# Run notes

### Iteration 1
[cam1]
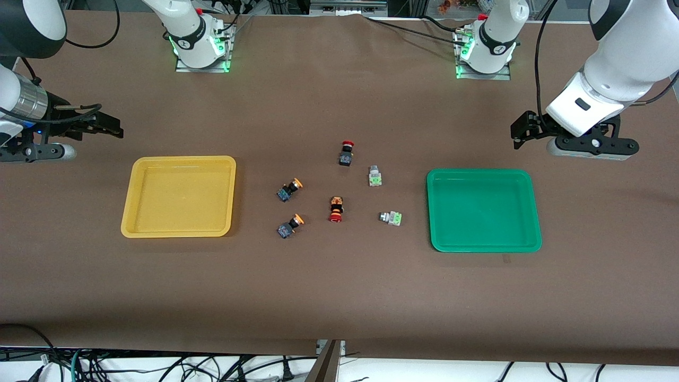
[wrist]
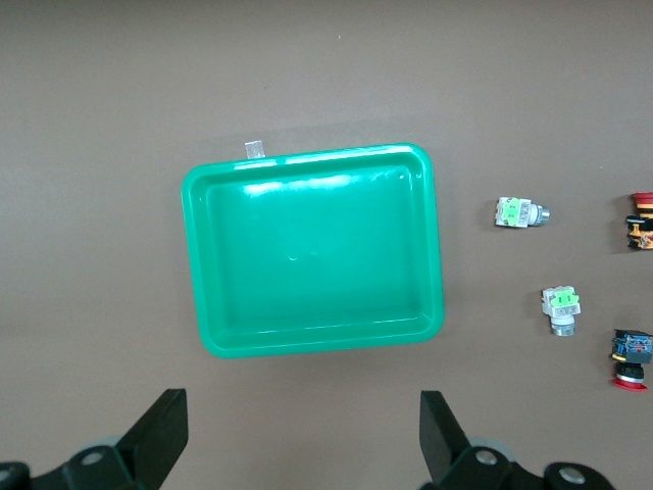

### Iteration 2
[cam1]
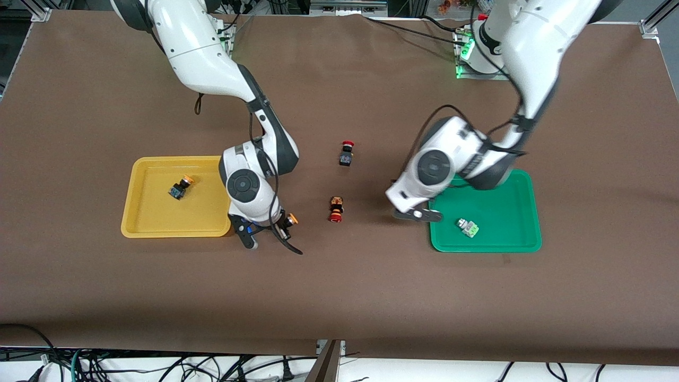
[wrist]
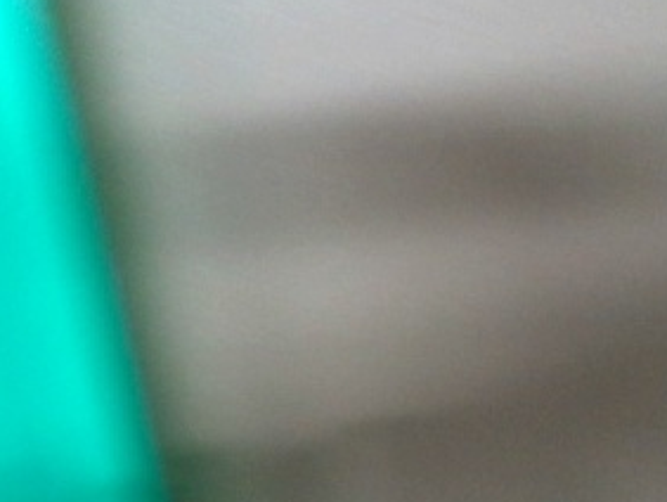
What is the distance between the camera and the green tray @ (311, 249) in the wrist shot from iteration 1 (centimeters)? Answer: 55.5 centimetres
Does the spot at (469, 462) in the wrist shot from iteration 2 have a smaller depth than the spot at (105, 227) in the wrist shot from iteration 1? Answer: yep
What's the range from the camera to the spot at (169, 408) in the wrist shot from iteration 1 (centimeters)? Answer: 13.4 centimetres
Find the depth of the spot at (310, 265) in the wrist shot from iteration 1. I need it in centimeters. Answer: 55.8 centimetres
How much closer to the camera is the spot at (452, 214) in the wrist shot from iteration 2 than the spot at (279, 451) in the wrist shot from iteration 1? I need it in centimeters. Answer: 37.6 centimetres
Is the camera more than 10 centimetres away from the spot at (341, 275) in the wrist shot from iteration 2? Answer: yep
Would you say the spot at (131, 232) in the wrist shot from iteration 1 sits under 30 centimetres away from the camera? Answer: nope
